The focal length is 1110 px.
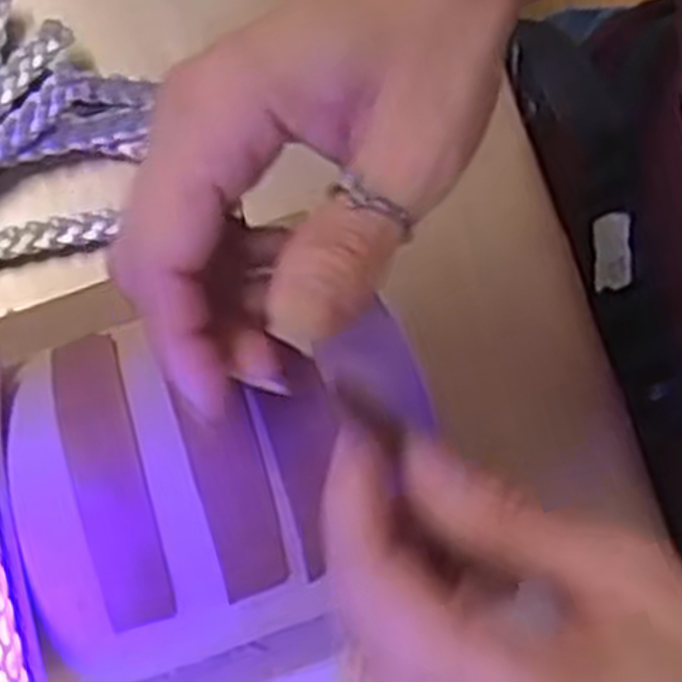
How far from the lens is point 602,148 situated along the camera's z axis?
1.557 ft

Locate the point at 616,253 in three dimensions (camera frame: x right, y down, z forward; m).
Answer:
(0.105, -0.033, 0.453)

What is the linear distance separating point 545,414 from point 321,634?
0.13 m

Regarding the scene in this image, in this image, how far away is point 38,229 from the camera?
41.9 centimetres

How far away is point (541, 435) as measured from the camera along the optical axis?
45.2 cm

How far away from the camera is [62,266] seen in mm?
429

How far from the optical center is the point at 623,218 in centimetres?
45.4

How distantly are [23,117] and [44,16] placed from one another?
0.05 meters

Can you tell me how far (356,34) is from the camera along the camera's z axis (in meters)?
0.25

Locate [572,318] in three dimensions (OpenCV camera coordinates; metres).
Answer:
(0.089, -0.008, 0.450)

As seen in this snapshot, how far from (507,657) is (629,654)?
2.7 cm

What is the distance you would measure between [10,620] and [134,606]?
37mm

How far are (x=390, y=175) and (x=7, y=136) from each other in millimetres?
223

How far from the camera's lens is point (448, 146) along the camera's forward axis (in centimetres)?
25.1

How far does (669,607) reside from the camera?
24.1 cm

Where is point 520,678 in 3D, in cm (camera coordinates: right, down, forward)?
(3.5, 6.7, 22.1)

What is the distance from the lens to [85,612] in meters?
0.30
